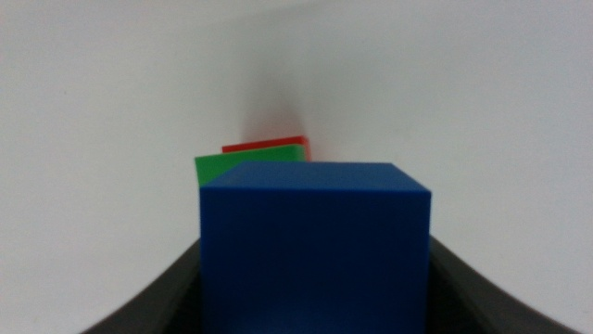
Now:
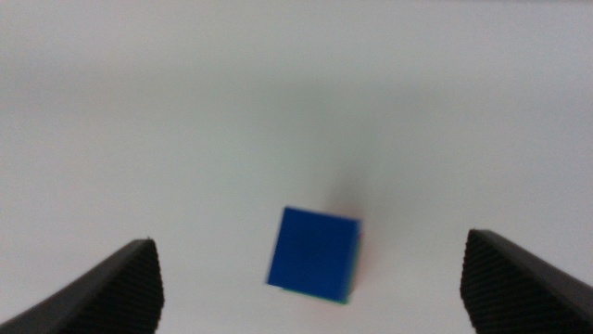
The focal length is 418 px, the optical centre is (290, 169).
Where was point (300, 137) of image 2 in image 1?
[168, 20]
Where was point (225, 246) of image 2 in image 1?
[118, 204]
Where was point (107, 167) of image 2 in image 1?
out of view
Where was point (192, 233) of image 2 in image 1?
[66, 202]
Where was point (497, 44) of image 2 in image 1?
out of view
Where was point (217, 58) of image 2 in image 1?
out of view
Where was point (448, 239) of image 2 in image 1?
[405, 96]
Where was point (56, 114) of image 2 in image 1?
out of view
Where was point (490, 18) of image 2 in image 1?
out of view
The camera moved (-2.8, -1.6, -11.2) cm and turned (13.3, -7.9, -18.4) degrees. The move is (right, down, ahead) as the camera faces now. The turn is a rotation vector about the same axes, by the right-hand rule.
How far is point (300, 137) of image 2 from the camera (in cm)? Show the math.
In image 1: (168, 20)
Lens distortion: small
With the camera's turn undone = (168, 20) rotated by (-13.3, 7.9, 18.4) degrees = (267, 104)
Disparity in x = 267 - 300 = -33 px
Pixels from centre = 267 - 290 = -23 px
Depth = (focal length · move right - pixels from centre · move ahead) / disparity = (418 · (-2.8) - (-23) · (-11.2)) / (-33) = (-1170.4 - 257.6) / (-33) = -1428 / (-33) = 43.3 cm
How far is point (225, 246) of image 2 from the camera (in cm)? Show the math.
In image 1: (118, 204)
Lens distortion: small
With the camera's turn undone = (118, 204) rotated by (-13.3, 7.9, 18.4) degrees = (160, 252)
Disparity in x = 160 - 225 = -65 px
Pixels from centre = 160 - 290 = -130 px
Depth = (focal length · move right - pixels from centre · move ahead) / disparity = (418 · (-2.8) - (-130) · (-11.2)) / (-65) = (-1170.4 - 1456) / (-65) = -2626.4 / (-65) = 40.4 cm
